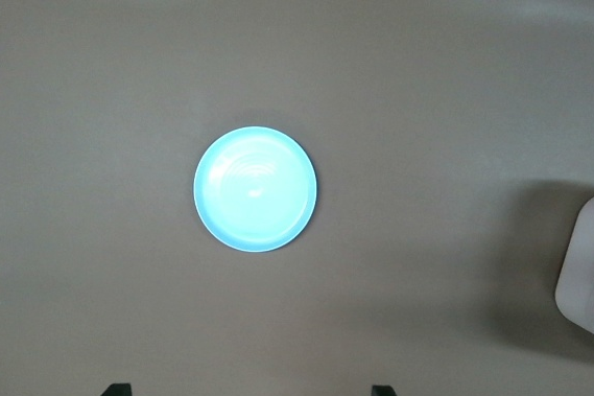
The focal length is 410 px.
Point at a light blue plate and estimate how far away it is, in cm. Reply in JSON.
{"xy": [256, 185], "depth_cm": 61.2}
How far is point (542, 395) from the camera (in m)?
0.63
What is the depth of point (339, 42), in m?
0.58
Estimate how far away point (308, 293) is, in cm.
63.9
